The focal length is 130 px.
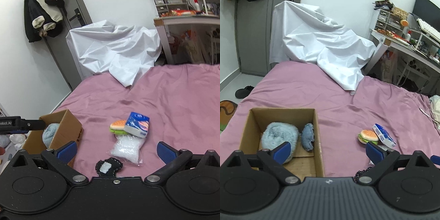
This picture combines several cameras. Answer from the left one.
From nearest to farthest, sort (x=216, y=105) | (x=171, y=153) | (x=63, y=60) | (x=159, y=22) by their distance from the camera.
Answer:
(x=171, y=153) < (x=216, y=105) < (x=159, y=22) < (x=63, y=60)

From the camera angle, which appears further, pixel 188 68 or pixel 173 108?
pixel 188 68

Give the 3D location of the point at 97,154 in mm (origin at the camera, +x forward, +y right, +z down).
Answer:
(308, -32, 113)

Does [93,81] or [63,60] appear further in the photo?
[63,60]

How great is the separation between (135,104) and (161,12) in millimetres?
684

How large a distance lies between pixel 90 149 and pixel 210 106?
359 mm

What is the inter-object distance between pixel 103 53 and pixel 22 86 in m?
1.044

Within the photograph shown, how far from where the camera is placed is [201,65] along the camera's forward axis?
1.366ft

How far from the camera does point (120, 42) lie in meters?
0.768

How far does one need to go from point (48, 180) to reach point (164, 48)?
737mm

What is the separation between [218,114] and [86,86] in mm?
609

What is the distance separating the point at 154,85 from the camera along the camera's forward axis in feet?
1.429

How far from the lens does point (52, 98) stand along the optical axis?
153.9cm

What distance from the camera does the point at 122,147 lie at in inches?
10.27

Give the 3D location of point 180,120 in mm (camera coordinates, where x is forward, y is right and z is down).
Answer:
(277, 172, 25)

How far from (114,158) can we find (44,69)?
1548 mm

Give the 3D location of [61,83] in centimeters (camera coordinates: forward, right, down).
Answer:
(164.8, -67.6, -37.4)

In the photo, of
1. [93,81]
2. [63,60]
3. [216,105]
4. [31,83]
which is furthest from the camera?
[63,60]

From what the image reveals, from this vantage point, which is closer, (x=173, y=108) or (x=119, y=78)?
(x=173, y=108)

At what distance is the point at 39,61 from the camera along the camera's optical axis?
4.329ft

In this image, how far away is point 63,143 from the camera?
1.004 ft

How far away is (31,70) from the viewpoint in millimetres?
1247

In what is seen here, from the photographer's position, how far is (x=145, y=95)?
1.370 feet
